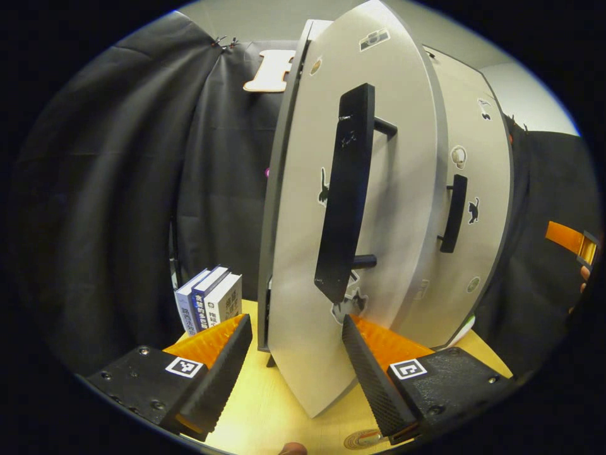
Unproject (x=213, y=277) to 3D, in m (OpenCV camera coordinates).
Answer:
(-0.212, 0.135, 0.433)

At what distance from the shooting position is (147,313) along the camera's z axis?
43.3cm

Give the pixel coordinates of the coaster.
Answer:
(363, 438)

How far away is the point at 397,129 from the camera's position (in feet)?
0.35

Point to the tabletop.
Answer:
[263, 405]

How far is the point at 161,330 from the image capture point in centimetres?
48.3

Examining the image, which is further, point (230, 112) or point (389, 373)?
point (230, 112)

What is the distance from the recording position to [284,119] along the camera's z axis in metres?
0.28

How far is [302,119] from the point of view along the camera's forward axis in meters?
0.24

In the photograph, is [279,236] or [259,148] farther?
[259,148]

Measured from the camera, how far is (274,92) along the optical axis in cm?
53.7

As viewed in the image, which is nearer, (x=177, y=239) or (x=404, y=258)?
(x=404, y=258)

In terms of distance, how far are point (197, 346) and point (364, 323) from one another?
0.345 ft

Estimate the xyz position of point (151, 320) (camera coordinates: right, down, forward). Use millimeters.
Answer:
(-489, 338, 448)

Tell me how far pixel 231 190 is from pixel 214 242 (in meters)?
0.21

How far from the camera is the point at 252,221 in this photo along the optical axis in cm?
65.0

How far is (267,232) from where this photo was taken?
31.2 cm

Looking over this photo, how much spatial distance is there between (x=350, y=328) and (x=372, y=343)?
28 millimetres

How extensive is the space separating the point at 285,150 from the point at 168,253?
53.8cm
